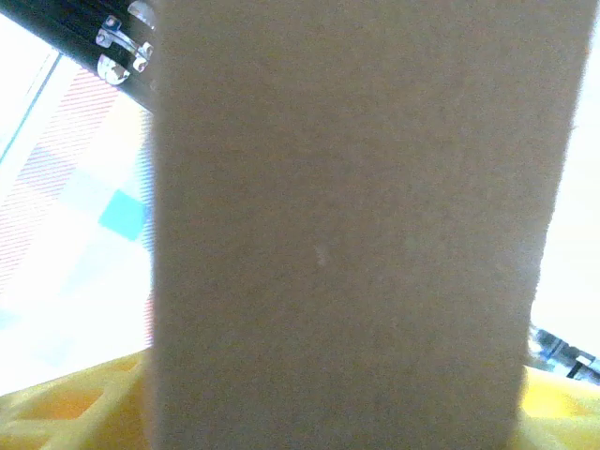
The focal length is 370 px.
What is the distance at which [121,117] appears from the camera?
763mm

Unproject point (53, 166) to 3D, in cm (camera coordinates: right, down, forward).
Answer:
(-50.1, -12.4, 75.6)

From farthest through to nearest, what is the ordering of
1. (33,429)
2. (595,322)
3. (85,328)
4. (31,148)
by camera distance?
(85,328), (31,148), (595,322), (33,429)

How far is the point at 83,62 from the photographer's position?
10.43 inches

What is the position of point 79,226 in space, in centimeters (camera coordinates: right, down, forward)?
(-46.6, 0.0, 78.7)

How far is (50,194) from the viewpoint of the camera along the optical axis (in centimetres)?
76.5

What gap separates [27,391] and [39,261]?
0.874m

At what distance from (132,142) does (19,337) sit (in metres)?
0.499

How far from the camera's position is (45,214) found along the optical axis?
30.30 inches

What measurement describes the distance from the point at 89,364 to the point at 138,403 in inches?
36.98

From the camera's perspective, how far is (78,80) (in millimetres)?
735

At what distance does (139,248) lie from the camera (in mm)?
817

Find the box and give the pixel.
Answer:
(347, 235)

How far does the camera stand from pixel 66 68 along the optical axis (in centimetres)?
72.6

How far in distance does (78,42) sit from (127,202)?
0.578 m

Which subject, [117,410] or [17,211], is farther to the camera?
[17,211]

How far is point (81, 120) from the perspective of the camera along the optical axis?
0.750 m

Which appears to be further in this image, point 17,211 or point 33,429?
point 17,211
